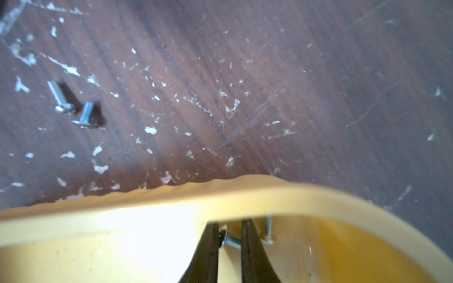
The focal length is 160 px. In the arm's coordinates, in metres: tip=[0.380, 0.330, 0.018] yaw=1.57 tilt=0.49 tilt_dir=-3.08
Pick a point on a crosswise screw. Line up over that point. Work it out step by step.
Crosswise screw: at (230, 240)
Spot straight below the gripper: (227, 225)
Offset right in the image ~ 0.002 m
Offset up in the image ~ -0.007 m
Image right, in the arm's axes = (cos(yaw), sin(yaw)) = (cos(1.57), sin(1.57)) = (0.001, 1.000)
Image up, in the arm's axes = (-sin(yaw), cos(yaw)) = (-1.000, 0.001)
Move = offset right * image right + offset up * image up = 0.002 * (0.001, 1.000) + (-0.007) * (-1.000, 0.001) = (0.007, 0.002) m
Goal = tip + move = (0.380, 0.330) + (0.007, 0.002) = (0.387, 0.332) m
Distance to move = sqrt(0.007**2 + 0.002**2) = 0.007 m
Lined up before moving (within 0.02 m)? 0.007 < 0.02, so yes
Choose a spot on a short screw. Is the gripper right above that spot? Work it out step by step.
Short screw: at (86, 117)
Spot straight below the gripper: (227, 225)
Offset right in the image ~ -0.087 m
Offset up in the image ~ 0.062 m
Image right, in the arm's axes = (cos(yaw), sin(yaw)) = (cos(1.57), sin(1.57)) = (0.001, 1.000)
Image up, in the arm's axes = (-sin(yaw), cos(yaw)) = (-1.000, 0.001)
Move = offset right * image right + offset up * image up = -0.087 * (0.001, 1.000) + 0.062 * (-1.000, 0.001) = (-0.062, -0.087) m
Goal = tip + move = (0.380, 0.330) + (-0.062, -0.087) = (0.318, 0.243) m
Distance to move = sqrt((-0.062)**2 + (-0.087)**2) = 0.107 m
Lined up (within 0.02 m)? 0.107 >= 0.02, so no
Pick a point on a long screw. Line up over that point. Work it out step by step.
Long screw: at (59, 97)
Spot straight below the gripper: (227, 225)
Offset right in the image ~ -0.107 m
Offset up in the image ~ 0.075 m
Image right, in the arm's axes = (cos(yaw), sin(yaw)) = (cos(1.57), sin(1.57)) = (0.001, 1.000)
Image up, in the arm's axes = (-sin(yaw), cos(yaw)) = (-1.000, 0.001)
Move = offset right * image right + offset up * image up = -0.107 * (0.001, 1.000) + 0.075 * (-1.000, 0.001) = (-0.075, -0.107) m
Goal = tip + move = (0.380, 0.330) + (-0.075, -0.107) = (0.305, 0.223) m
Distance to move = sqrt((-0.075)**2 + (-0.107)**2) = 0.131 m
Lined up before moving (within 0.02 m)? 0.131 >= 0.02, so no
